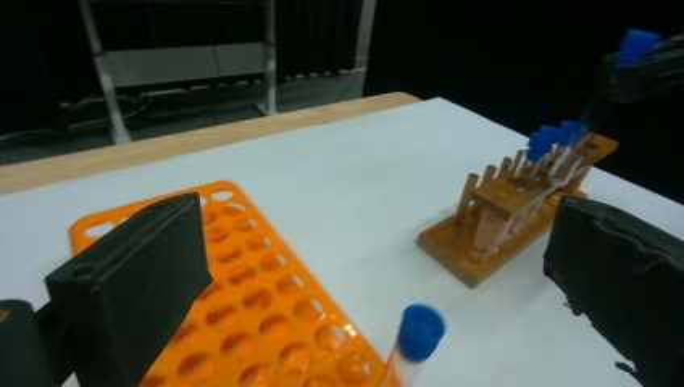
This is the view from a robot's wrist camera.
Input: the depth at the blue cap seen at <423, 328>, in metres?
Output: Its depth is about 0.129 m.
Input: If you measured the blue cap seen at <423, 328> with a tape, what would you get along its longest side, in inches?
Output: Maybe 0.8 in.
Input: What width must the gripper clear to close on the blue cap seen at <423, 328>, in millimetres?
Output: Looks like 14 mm.
